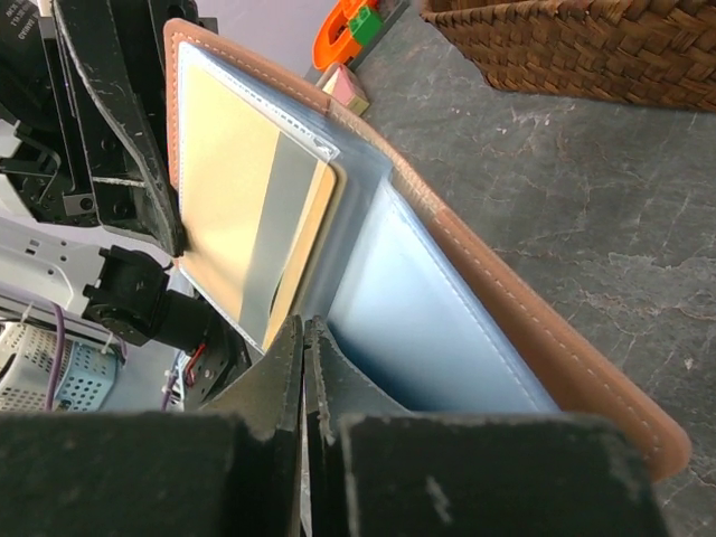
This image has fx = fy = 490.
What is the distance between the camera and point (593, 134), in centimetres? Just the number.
27.7
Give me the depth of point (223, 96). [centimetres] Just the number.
13.0
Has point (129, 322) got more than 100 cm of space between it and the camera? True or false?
false
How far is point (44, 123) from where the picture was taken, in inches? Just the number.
11.0
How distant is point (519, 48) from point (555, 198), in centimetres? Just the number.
8.6
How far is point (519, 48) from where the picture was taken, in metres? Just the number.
0.278
